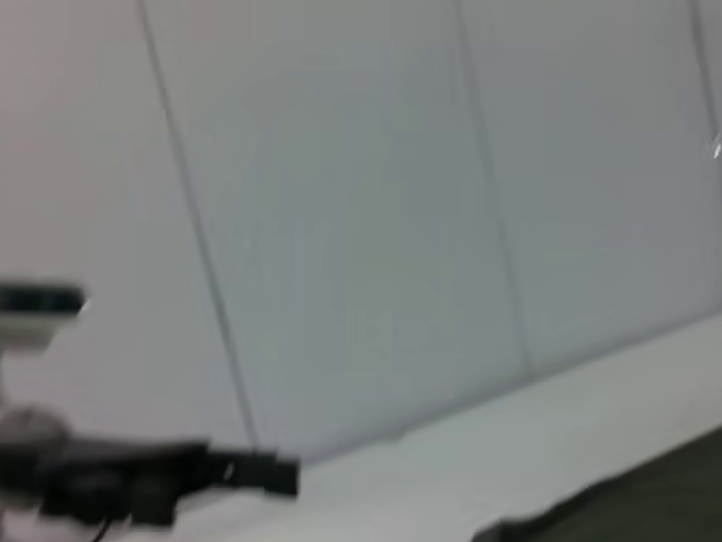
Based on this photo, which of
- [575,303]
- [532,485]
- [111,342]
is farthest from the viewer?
[575,303]

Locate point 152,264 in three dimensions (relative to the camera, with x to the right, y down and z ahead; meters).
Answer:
(-0.217, -0.006, 0.881)

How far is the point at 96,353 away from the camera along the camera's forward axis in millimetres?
861

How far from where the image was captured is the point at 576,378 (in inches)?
40.59

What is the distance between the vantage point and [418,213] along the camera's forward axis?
3.343 ft

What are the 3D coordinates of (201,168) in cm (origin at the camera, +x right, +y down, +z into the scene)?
(-16.9, -10.8, 89.8)

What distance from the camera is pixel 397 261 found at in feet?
3.310

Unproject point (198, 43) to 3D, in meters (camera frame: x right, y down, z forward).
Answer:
(-0.170, -0.237, 0.893)

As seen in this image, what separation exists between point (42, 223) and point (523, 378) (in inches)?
24.29

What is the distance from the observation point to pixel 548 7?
1.090 meters

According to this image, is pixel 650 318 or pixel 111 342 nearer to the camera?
pixel 111 342

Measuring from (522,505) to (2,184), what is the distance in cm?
56.4

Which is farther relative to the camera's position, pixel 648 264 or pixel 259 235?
pixel 648 264

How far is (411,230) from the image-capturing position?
1016 millimetres

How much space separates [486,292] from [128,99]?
488mm

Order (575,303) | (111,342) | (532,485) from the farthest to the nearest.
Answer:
(575,303), (111,342), (532,485)

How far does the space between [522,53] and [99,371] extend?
64.0 centimetres

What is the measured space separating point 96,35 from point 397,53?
0.338 metres

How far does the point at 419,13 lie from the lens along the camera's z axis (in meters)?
1.008

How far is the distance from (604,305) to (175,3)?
2.214 feet

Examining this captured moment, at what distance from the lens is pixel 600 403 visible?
0.921 m

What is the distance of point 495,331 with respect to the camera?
3.543ft
